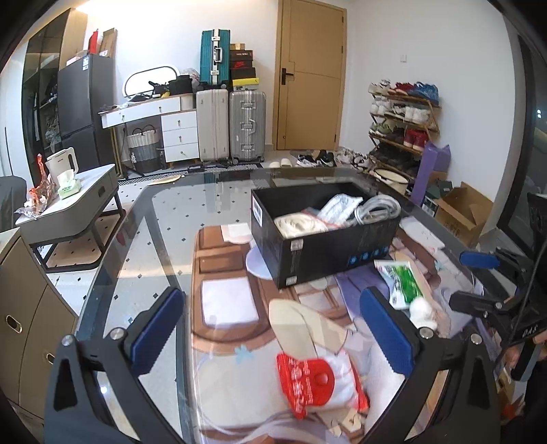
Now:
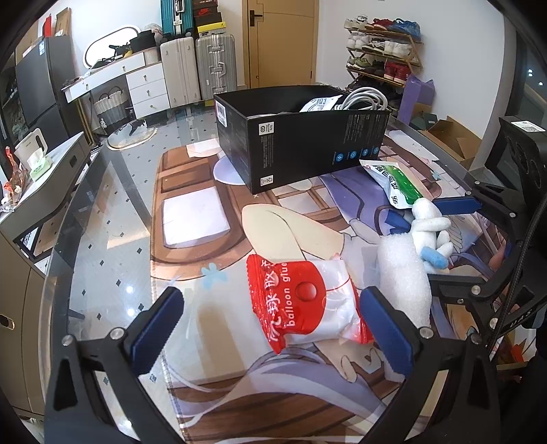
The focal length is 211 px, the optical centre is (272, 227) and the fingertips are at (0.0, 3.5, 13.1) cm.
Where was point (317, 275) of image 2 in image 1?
[329, 367]
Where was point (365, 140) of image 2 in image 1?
[377, 243]
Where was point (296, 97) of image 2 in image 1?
[322, 193]
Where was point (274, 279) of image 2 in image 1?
[299, 372]
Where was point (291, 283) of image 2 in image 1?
[311, 374]
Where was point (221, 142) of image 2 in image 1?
[253, 230]
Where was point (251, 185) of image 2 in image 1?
[278, 283]
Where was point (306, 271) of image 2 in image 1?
[320, 365]
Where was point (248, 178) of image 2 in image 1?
[275, 274]
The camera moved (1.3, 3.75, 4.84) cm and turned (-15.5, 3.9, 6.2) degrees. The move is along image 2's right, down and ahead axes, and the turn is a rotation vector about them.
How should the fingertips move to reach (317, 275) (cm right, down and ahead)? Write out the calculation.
Same point in image 1: (329, 367)
Lens distortion: too large to triangulate
Estimated depth ≈ 11.4 cm
Right of the camera = (x - centre x) · depth / focal length = (317 - 272) · 11.4 / 211 = 2.4 cm
Down from the camera = (y - centre y) · depth / focal length = (275 - 227) · 11.4 / 211 = 2.6 cm
Offset = (right, down, depth) - fingertips = (2.4, 2.6, 11.4) - (0.0, 3.5, 13.1) = (2.4, -0.9, -1.7) cm
Would the fingertips close on that exact spot? maybe
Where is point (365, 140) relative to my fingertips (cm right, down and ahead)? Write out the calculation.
Same point in image 1: (377, 243)
Lens distortion: too large to triangulate
Estimated depth ≈ 21.0 cm
Right of the camera ≈ 10.7 cm
Down from the camera ≈ -9.9 cm
Offset = (right, down, depth) - fingertips = (10.7, -9.9, 21.0) - (0.0, 3.5, 13.1) = (10.7, -13.4, 7.9) cm
Would the fingertips close on that exact spot? no
